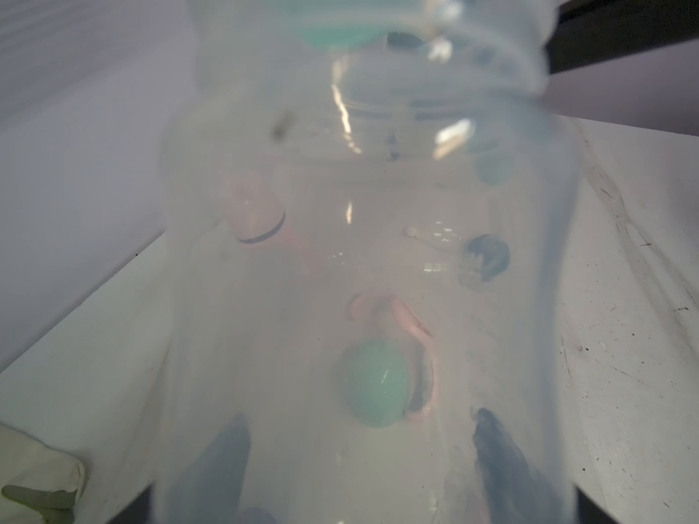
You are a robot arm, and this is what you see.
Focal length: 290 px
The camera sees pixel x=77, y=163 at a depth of 16 inches.
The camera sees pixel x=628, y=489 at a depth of 9 inches.
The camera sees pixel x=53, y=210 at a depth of 16 inches.
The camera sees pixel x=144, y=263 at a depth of 18 inches.
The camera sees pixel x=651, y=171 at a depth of 16 inches.
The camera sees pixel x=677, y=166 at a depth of 16 inches.
